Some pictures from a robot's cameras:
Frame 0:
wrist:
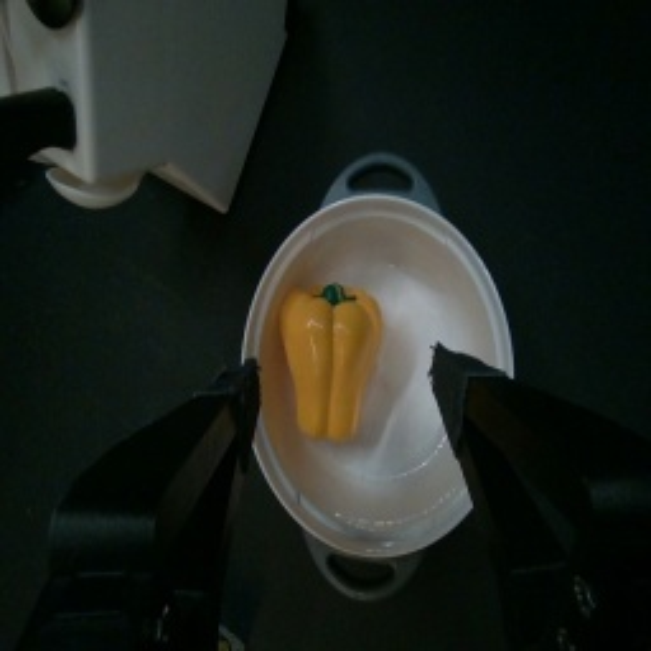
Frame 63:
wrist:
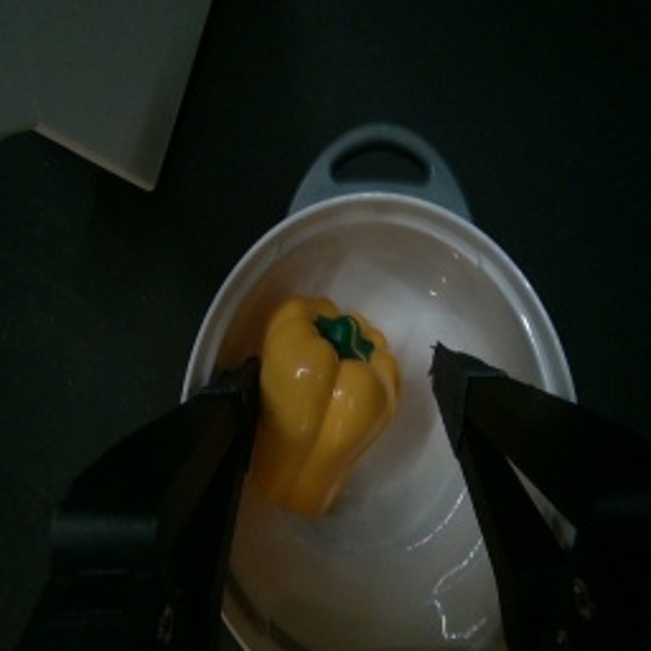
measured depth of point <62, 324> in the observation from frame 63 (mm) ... 179
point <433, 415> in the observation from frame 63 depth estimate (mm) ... 154
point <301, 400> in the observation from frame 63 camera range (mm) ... 116
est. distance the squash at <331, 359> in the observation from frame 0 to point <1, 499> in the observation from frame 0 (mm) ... 249
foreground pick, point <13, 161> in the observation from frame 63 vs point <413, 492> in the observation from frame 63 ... point <413, 492> in the observation from frame 63
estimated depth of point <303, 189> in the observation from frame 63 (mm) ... 161
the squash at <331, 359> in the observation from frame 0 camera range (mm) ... 182
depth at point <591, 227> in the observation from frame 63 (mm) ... 150
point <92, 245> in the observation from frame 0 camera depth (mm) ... 264
